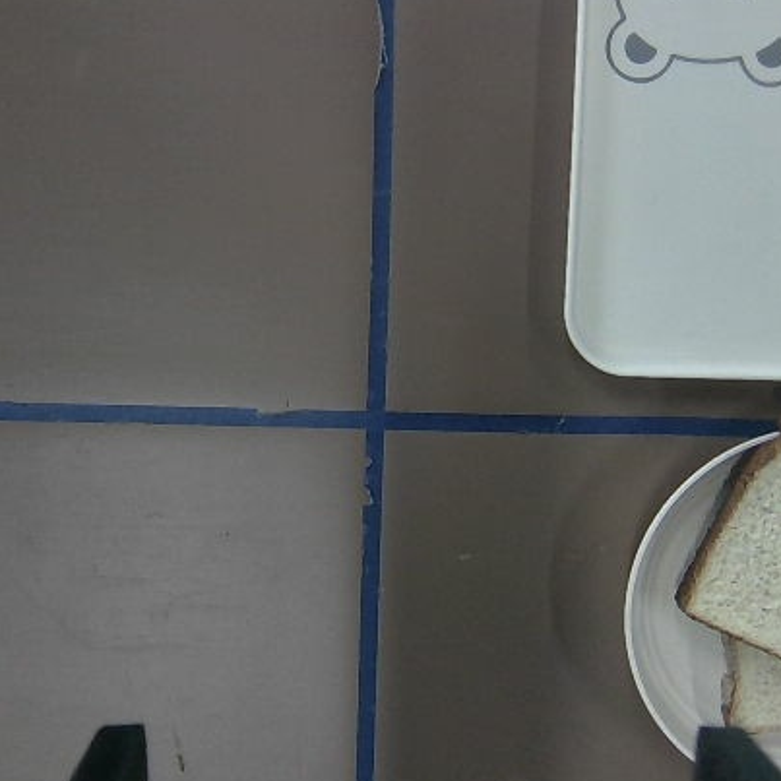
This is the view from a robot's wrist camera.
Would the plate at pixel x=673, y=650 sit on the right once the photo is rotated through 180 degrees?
No

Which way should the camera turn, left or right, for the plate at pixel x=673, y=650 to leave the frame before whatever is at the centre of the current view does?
Left

